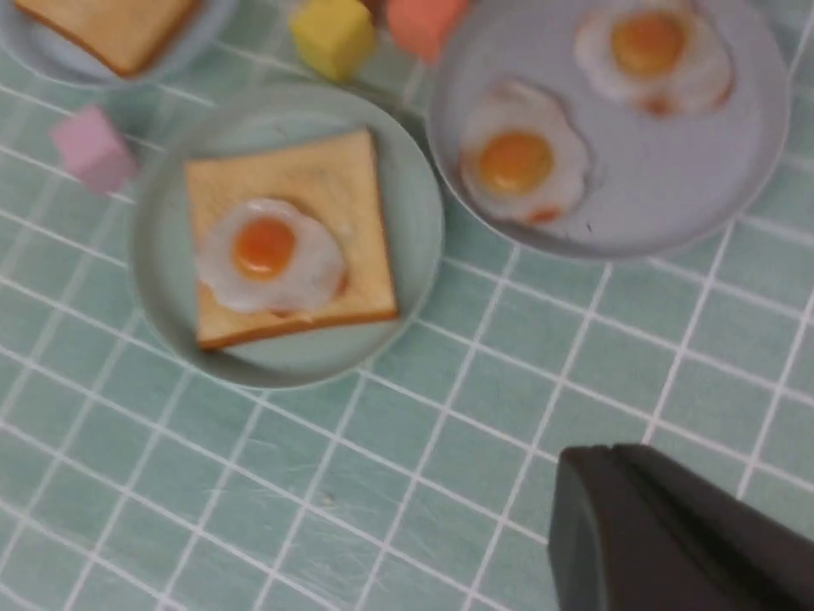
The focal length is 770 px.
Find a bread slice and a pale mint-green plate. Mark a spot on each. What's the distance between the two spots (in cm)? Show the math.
Bread slice: at (318, 175), depth ≈ 45.0 cm
Pale mint-green plate: at (284, 115), depth ≈ 48.0 cm
Offset in the image plane ≈ 4.7 cm
Depth offset = 48.0 − 45.0 = 3.0 cm
Distance = √(offset in the image plane² + depth offset²) = √(4.7² + 3.0²) = 5.6 cm
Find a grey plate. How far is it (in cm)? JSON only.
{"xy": [680, 168], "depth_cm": 42.1}
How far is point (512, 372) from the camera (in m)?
0.416
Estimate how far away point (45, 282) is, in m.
0.494
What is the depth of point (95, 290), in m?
0.485
